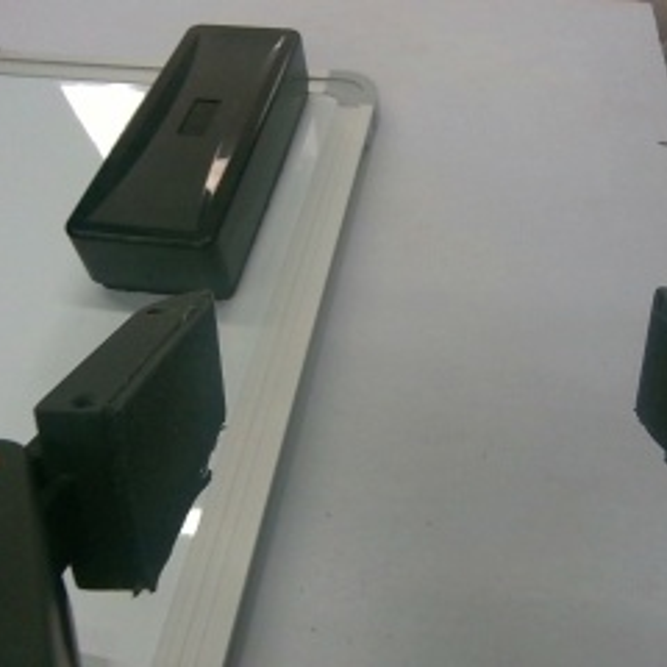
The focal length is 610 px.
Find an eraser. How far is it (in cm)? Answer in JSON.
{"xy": [190, 154], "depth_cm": 20.7}
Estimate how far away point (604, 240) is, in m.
0.234
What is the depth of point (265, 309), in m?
0.209
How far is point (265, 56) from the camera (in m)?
0.241
